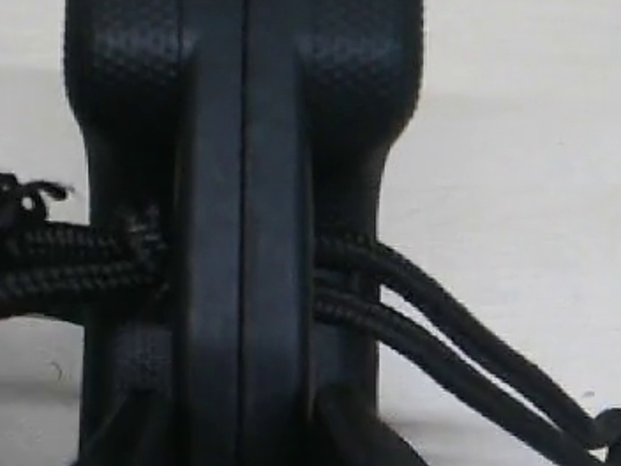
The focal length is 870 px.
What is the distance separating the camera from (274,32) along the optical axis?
4.86 inches

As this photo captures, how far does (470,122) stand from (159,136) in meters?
0.264

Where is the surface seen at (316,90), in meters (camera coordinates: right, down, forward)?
(0.001, -0.020, 0.125)

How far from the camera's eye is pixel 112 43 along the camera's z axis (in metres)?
0.120

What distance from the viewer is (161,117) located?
12.6cm

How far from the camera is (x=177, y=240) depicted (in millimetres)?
116

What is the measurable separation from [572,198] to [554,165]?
0.051ft

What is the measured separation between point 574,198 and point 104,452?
0.312 m

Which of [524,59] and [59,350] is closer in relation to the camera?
[59,350]

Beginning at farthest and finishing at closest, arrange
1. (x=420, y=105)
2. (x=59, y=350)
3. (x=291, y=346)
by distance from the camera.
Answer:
(x=420, y=105) → (x=59, y=350) → (x=291, y=346)

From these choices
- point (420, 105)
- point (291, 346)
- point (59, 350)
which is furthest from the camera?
point (420, 105)

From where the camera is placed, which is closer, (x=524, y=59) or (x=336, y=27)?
(x=336, y=27)

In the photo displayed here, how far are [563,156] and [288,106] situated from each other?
27.8cm

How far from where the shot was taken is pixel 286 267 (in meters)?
0.116

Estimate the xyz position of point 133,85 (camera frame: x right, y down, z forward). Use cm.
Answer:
(-2.5, -2.1, 12.2)

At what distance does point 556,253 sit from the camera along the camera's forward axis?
36.7 centimetres

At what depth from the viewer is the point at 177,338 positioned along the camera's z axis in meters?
0.112

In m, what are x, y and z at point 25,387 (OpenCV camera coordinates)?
(-0.110, 0.060, 0.326)

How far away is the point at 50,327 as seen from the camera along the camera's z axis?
33.3 cm

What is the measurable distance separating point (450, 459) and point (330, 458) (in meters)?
0.260

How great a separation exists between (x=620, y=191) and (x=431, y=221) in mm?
79

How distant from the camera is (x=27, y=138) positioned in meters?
0.351

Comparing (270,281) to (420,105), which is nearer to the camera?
(270,281)
